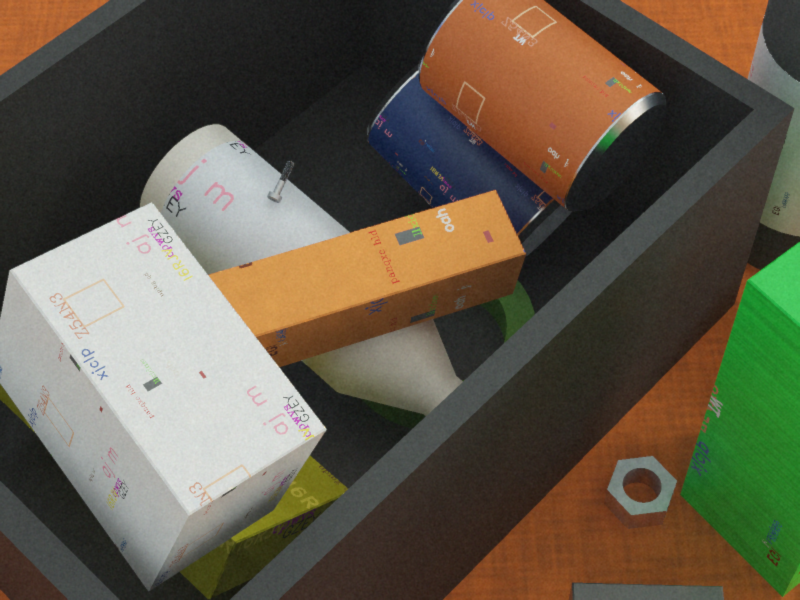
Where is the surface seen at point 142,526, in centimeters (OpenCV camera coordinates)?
(-10.3, 9.0, 58.6)

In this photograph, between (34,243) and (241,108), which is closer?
(34,243)

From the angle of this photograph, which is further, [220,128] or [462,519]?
[220,128]

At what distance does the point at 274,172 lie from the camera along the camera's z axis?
78.5cm

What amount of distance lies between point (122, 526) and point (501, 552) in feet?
0.772

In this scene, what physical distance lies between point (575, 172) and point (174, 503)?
269 mm

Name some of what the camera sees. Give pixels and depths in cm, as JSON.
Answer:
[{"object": "nut", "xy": [644, 475], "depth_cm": 77.8}]

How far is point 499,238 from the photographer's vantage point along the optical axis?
711 mm

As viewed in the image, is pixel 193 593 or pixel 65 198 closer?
pixel 193 593

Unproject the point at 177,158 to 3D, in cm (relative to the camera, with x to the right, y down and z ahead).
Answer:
(-11.7, -7.4, 77.4)

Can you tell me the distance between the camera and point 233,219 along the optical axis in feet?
2.494

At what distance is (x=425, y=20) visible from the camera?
86.7 cm

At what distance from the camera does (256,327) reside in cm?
67.9

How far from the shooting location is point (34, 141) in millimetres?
755

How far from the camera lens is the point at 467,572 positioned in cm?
75.5

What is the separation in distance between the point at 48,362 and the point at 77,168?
0.769 feet

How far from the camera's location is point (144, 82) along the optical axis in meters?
0.794

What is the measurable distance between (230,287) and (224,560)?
0.417ft
